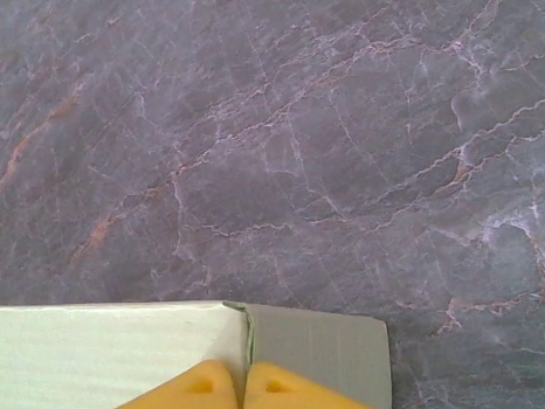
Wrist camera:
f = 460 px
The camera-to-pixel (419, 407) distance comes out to 16.6 centimeters.
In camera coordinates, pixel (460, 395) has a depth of 16.1 centimeters.
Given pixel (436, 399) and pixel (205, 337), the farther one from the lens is pixel (436, 399).
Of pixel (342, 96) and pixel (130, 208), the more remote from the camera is pixel (130, 208).
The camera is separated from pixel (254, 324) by 9.5 centimeters.
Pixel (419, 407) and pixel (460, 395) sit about 1.5 centimeters from each other.
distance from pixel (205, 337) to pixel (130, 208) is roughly 17.3 centimeters
